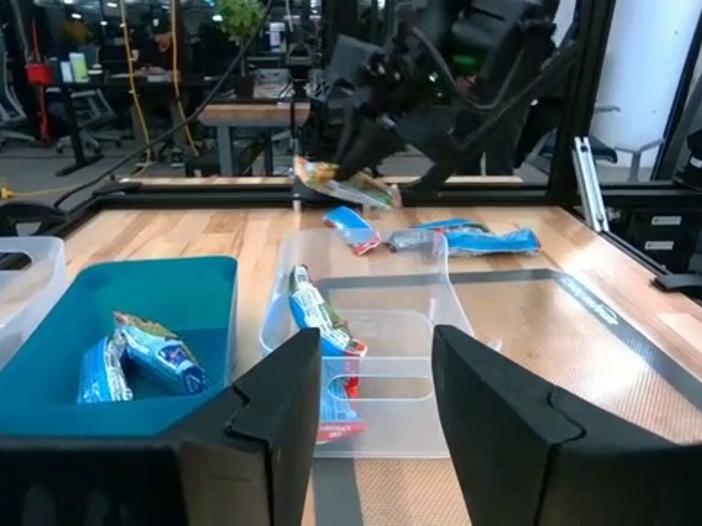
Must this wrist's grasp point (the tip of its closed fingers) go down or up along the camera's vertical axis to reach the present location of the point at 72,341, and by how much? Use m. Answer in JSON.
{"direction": "down", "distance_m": 0.037}

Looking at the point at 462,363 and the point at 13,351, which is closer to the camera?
the point at 462,363

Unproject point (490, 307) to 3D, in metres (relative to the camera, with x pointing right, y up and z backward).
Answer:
(0.138, -0.044, -0.472)

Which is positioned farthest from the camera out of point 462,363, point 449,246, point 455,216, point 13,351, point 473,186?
point 473,186

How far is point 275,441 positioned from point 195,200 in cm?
74.7

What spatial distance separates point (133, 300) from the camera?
0.40m

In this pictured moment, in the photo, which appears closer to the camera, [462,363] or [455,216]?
[462,363]

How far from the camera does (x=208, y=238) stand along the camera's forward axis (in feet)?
2.08

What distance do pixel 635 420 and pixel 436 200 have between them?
0.49 metres

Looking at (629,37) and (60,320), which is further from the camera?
(629,37)

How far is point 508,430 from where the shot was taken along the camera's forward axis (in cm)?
6.9

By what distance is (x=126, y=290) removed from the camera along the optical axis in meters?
0.40

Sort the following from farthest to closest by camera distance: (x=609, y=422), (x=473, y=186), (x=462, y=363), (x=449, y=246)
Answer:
(x=473, y=186), (x=449, y=246), (x=462, y=363), (x=609, y=422)

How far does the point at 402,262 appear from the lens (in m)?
0.51

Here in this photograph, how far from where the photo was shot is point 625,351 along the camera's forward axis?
0.40m

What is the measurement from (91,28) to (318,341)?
4286 mm

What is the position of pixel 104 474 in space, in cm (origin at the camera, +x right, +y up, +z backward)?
(-1.8, -1.6, -3.4)

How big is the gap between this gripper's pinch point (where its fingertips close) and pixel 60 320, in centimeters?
30.5

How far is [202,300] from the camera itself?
41.7 cm

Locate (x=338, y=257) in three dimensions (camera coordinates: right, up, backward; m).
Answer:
(-0.014, 0.006, -0.517)

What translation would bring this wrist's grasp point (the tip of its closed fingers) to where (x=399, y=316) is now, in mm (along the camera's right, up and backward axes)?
(39, -31, -342)

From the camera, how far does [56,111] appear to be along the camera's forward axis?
388.1 cm

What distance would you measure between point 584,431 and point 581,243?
0.63 m

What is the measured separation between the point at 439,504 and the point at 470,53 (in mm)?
360

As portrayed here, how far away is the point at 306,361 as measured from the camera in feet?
0.28

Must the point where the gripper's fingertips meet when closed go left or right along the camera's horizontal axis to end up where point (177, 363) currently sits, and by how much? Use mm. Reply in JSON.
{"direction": "left", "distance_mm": 128}

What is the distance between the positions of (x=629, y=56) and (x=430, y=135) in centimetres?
349.4
